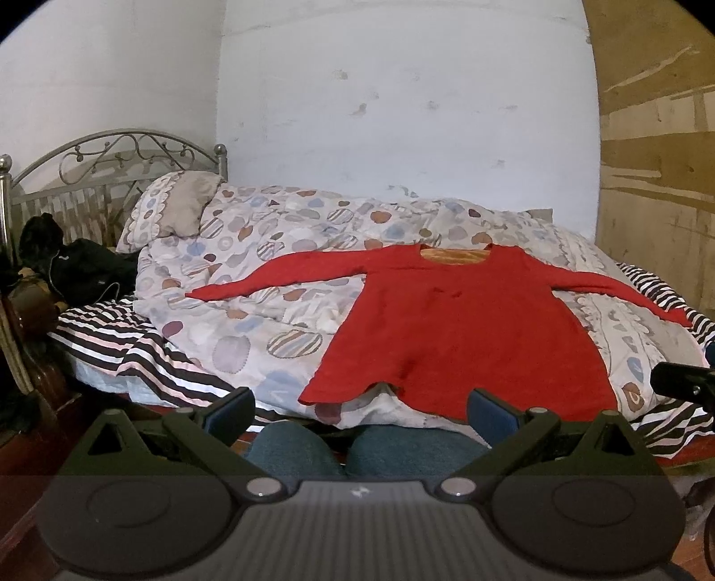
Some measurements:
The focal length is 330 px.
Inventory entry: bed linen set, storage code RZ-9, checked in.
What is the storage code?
The storage code is RZ-9.

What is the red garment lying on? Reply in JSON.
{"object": "red garment", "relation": "on", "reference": "patterned quilt"}

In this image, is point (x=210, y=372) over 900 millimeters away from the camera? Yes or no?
No.

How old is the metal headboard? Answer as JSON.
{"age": null, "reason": "can't tell from the photo"}

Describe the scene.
A red long-sleeved garment is spread out on a bed with a patterned quilt and striped bedding. The bed has a metal headboard on the left and stands by a pale, worn wall. Dark gripper parts and someone's jeans-clad legs are visible at the bottom.

